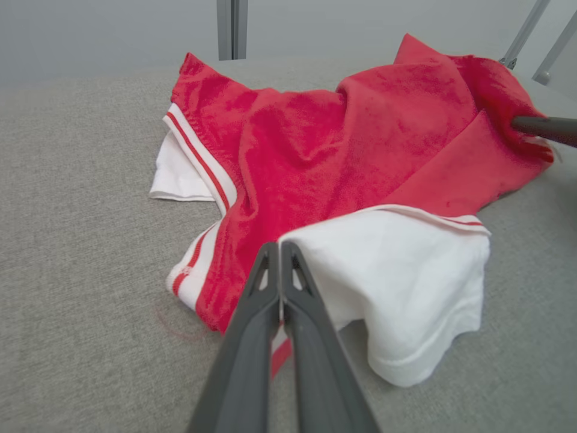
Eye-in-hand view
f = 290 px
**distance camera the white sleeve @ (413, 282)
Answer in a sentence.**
The white sleeve @ (413, 282) appears at a camera distance of 0.129 m.

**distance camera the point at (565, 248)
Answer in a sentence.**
The point at (565, 248) appears at a camera distance of 0.209 m.

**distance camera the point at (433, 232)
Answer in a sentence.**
The point at (433, 232) appears at a camera distance of 0.147 m.

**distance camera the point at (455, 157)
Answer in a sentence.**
The point at (455, 157) appears at a camera distance of 0.236 m.

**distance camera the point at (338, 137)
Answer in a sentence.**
The point at (338, 137) appears at a camera distance of 0.205 m.

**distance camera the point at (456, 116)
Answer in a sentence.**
The point at (456, 116) appears at a camera distance of 0.275 m.

